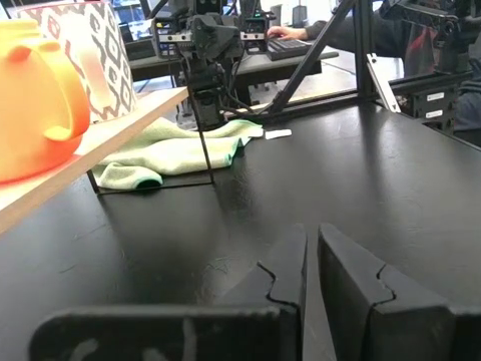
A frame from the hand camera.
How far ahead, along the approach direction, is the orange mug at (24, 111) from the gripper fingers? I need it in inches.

3.9 in.

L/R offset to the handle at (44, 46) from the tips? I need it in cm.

14.5 cm left.

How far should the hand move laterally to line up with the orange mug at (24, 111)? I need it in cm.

16.6 cm left.

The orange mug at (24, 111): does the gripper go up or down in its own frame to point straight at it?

Up.

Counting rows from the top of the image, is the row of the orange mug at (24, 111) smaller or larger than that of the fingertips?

Smaller.

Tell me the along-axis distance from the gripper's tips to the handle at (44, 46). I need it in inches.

3.9 in.

